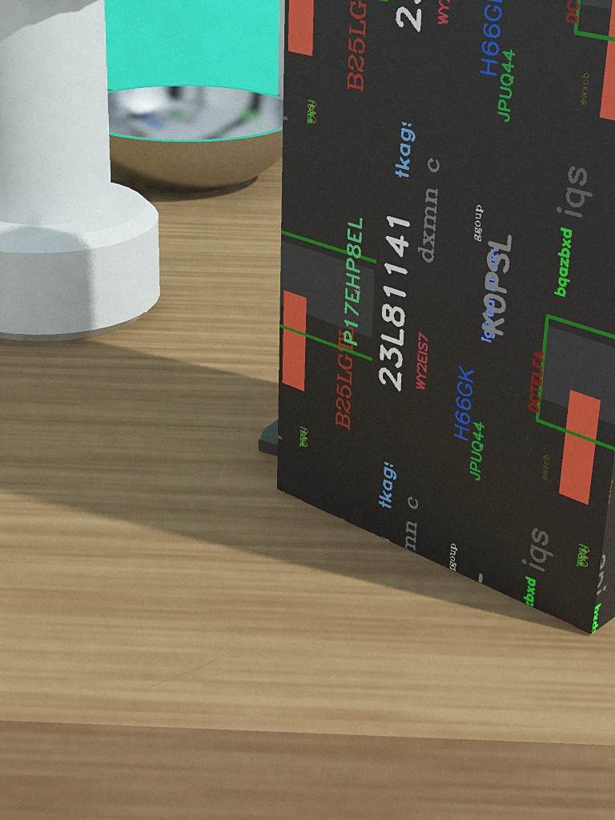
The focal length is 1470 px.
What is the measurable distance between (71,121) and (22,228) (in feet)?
0.121

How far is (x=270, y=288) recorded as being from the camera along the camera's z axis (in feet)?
1.701

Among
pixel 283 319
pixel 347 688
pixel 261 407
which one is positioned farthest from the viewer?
pixel 261 407

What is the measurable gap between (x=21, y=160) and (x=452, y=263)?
188mm

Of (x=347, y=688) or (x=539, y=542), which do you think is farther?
(x=539, y=542)

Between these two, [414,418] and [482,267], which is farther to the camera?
[414,418]

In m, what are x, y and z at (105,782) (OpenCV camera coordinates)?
(-0.041, 0.076, 0.302)

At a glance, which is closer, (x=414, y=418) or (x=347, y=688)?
(x=347, y=688)

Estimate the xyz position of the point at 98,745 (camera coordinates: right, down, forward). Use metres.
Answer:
(-0.042, 0.068, 0.299)

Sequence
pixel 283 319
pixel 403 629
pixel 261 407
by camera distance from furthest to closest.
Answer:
pixel 261 407 → pixel 283 319 → pixel 403 629

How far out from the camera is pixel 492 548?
337 millimetres

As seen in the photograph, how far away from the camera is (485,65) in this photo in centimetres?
29.8

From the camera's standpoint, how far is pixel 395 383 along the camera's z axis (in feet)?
1.123

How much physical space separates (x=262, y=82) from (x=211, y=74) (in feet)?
0.125

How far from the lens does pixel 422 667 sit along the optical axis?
313 mm

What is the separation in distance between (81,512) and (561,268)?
140 millimetres

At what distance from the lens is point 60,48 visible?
0.444 m

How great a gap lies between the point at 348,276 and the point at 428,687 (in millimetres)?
97

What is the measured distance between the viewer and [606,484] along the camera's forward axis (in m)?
0.310

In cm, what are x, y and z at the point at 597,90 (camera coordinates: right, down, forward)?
(5.6, -6.1, 28.3)

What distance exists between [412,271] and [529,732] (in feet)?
0.339

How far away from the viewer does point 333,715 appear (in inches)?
11.71

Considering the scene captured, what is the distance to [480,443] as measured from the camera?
13.00 inches
